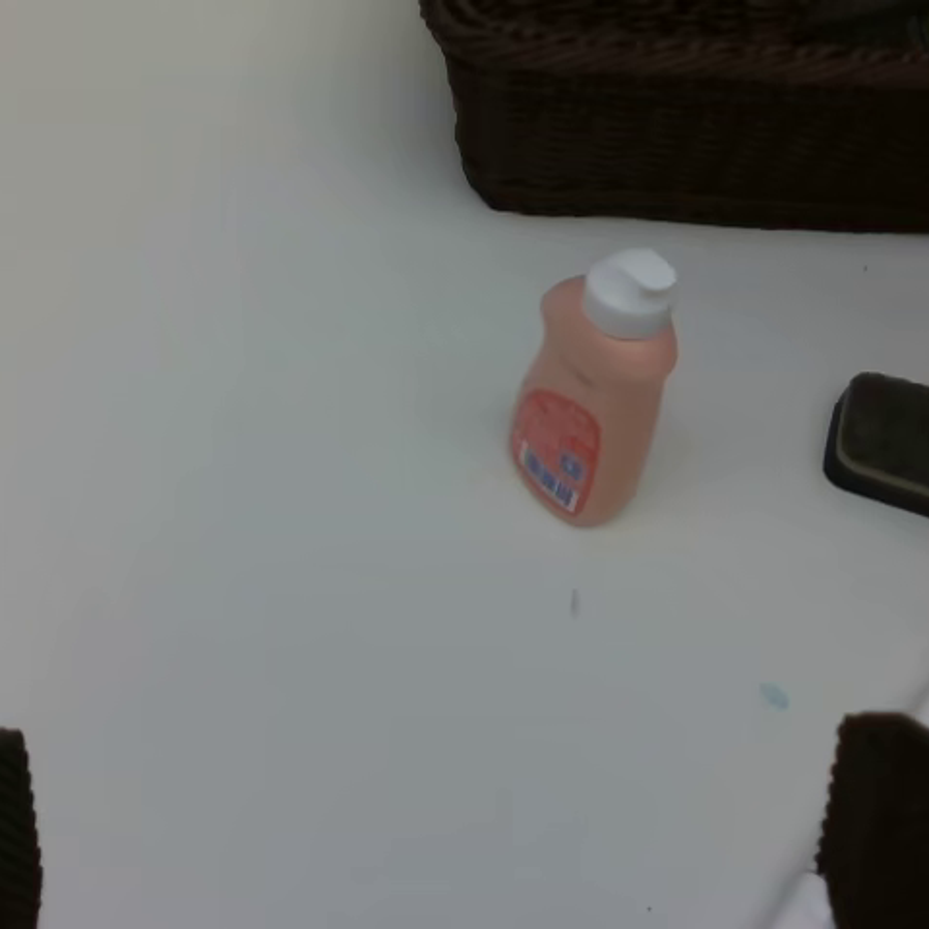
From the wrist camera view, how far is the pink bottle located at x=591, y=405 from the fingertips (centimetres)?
About 27.0 centimetres.
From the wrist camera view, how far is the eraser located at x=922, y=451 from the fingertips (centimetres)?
About 37.9 centimetres.
